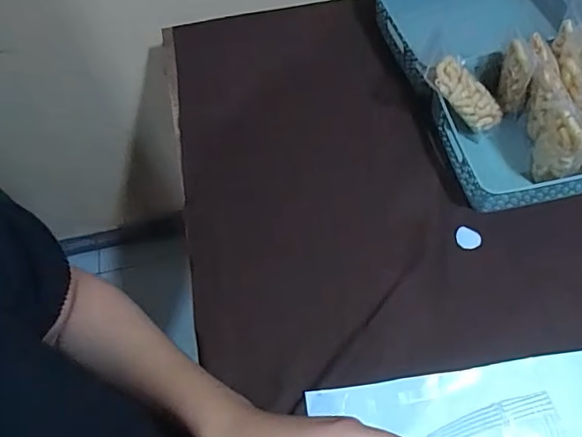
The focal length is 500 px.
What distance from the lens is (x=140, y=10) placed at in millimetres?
968

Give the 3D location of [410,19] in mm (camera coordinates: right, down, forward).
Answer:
(244, -404, 1003)

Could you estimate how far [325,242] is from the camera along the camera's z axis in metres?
0.865

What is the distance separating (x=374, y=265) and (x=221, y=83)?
0.408 m

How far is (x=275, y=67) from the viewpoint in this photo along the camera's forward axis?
861 mm

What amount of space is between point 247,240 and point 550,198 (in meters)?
0.490

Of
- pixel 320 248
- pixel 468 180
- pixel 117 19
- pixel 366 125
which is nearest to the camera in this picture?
pixel 468 180

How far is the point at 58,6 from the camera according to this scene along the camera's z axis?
943 millimetres

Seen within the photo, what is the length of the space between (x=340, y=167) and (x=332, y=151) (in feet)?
0.101

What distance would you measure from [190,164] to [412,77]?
39.8cm

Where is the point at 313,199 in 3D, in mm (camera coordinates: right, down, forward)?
(39, -32, 849)

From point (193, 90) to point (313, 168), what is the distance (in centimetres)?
24.1

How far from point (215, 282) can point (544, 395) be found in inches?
21.40

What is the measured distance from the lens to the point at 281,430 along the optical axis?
282mm

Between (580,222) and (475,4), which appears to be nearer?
(580,222)

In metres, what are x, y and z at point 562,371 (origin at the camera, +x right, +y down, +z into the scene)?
(0.332, 0.187, 0.592)

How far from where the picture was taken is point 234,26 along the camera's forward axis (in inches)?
37.23

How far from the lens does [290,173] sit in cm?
83.9

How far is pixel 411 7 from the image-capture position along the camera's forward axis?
969 mm

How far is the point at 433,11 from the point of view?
0.996 metres

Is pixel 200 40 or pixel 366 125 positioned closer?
pixel 366 125

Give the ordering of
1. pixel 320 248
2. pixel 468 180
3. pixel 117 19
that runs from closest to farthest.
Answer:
1. pixel 468 180
2. pixel 320 248
3. pixel 117 19
